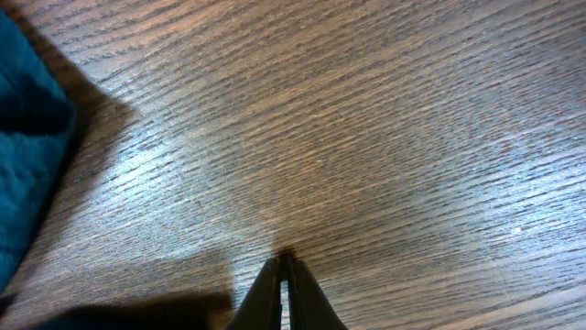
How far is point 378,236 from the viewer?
0.306 feet

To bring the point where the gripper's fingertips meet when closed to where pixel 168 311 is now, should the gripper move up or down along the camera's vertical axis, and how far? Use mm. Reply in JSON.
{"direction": "down", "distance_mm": 18}

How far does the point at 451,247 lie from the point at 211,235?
7.7cm

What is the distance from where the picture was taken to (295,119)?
86mm

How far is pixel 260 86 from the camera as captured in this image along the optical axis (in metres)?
0.08

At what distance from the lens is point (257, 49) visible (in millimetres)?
81

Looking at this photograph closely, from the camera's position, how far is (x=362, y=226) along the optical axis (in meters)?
0.09

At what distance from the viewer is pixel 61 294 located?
0.356 ft

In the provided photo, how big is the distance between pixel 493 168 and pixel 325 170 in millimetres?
48

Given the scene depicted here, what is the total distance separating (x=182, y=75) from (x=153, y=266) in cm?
6.5

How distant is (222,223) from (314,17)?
0.218 ft

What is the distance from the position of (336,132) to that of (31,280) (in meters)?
0.12

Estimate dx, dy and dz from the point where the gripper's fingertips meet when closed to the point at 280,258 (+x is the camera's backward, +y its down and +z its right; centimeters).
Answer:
(-0.3, -0.4, -0.3)

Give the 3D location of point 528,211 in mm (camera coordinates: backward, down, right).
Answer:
(-88, 14, 71)

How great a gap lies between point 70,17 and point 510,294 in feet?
0.52

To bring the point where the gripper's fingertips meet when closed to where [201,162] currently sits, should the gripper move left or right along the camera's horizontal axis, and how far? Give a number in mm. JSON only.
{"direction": "left", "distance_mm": 27}

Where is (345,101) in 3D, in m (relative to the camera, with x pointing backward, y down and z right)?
(-0.083, -0.018, 0.016)

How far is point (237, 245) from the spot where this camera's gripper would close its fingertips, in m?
0.02

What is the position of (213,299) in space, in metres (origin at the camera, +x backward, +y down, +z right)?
(-0.104, 0.047, -0.027)

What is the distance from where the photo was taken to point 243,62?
8.2cm

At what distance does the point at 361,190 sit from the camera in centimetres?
9.0

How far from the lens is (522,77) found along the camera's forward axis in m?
0.08
